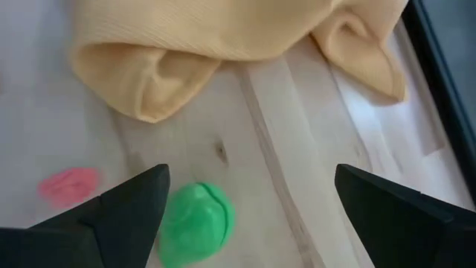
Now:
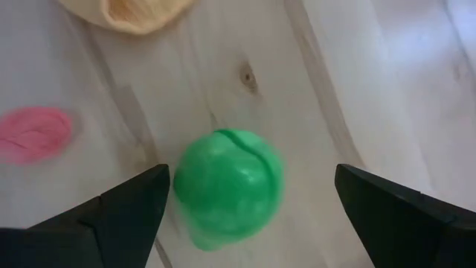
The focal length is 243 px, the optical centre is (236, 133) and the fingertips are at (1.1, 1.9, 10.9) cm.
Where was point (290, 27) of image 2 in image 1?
[250, 120]
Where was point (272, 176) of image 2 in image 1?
[227, 217]
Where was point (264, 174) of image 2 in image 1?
[223, 216]
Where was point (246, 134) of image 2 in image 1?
[215, 189]
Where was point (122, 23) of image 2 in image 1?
[145, 116]
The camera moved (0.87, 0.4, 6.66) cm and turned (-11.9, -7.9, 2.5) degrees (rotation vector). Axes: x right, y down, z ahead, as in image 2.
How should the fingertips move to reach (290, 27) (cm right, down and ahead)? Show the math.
Match in image 1: (250, 120)
Lens distortion: small
With the camera's turn undone = (250, 120) rotated by (11.9, 7.9, -2.5) degrees = (284, 66)
Parallax in y = 66 - 27 = 39 px
Pixels from centre = 66 - 133 = -67 px
Depth = (focal length × move down - pixels from centre × move ahead) / parallax = (243 × 0.4 - (-67) × 6.66) / 39 = (97.2 - (-446.22)) / 39 = 543.42 / 39 = 13.9 cm
Right of the camera = (x - centre x) × depth / focal length = (290 - 236) × 13.9 / 243 = 3.1 cm
Down from the camera = (y - centre y) × depth / focal length = (27 - 133) × 13.9 / 243 = -6.1 cm
Offset = (right, down, depth) - fingertips = (3.1, -6.1, 13.9) - (1.1, 1.9, 10.9) = (2.0, -8.0, 3.0) cm
Between the fingers? no
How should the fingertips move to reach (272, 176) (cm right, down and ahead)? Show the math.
Match in image 1: (227, 217)
Lens distortion: small, but the point shifts too little to triangulate reliably
Depth by eye ≈ 10.8 cm
Right of the camera = (x - centre x) × depth / focal length = (272 - 236) × 10.8 / 243 = 1.6 cm
Down from the camera = (y - centre y) × depth / focal length = (176 - 133) × 10.8 / 243 = 1.9 cm
Offset = (right, down, depth) - fingertips = (1.6, 1.9, 10.8) - (1.1, 1.9, 10.9) = (0.5, 0.0, -0.1) cm
Between the fingers? yes
